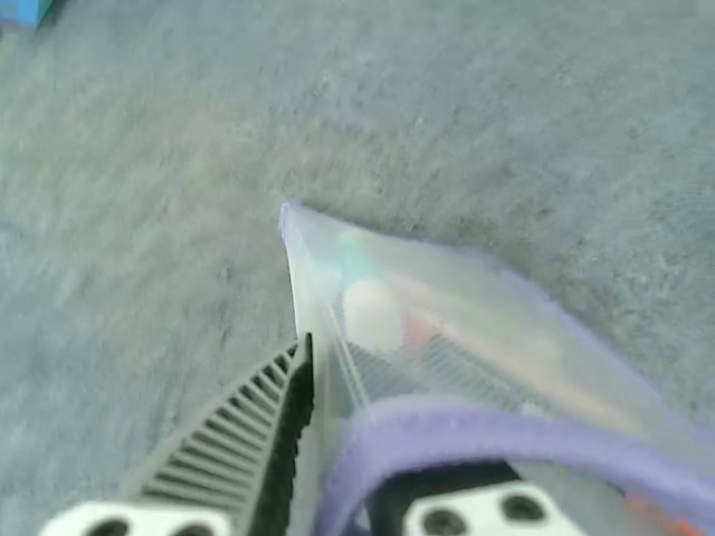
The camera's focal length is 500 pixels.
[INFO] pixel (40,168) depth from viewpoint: 0.28 m
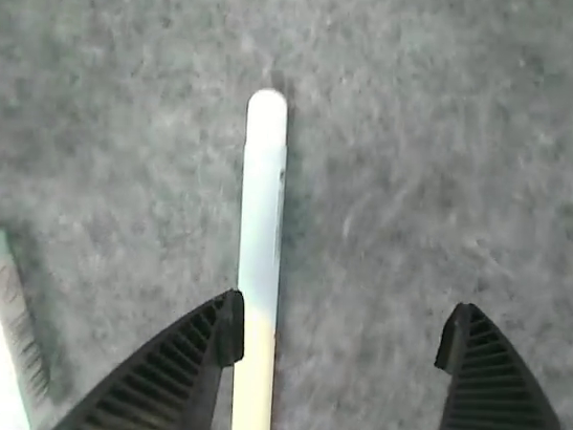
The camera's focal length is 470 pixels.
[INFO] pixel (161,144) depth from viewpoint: 0.15 m
